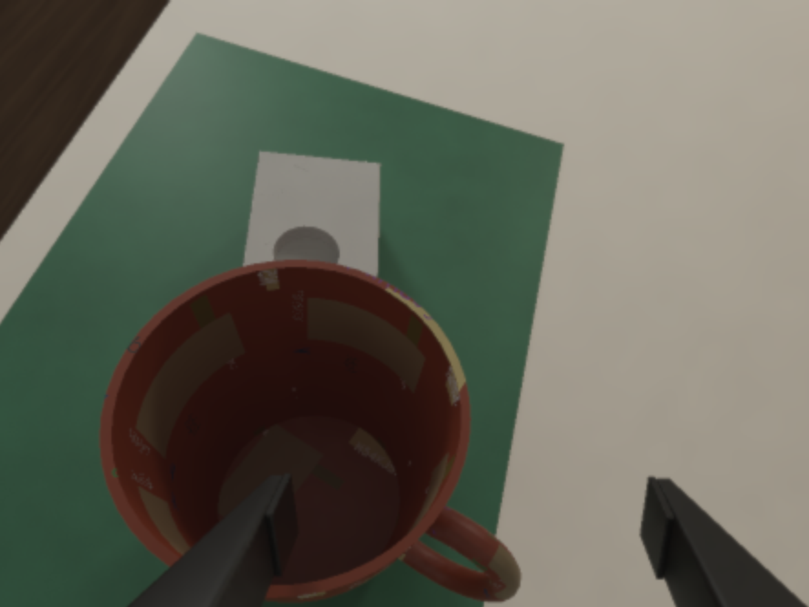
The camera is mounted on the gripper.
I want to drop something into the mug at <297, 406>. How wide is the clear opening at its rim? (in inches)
3.6 inches
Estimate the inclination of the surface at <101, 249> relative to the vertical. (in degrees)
90°
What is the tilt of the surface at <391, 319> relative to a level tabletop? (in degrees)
88°
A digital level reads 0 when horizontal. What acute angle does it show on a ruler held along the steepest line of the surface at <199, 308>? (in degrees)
88°
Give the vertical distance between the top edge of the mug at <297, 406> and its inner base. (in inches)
4.4 inches
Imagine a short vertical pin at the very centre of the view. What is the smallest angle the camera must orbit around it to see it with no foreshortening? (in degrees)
59°
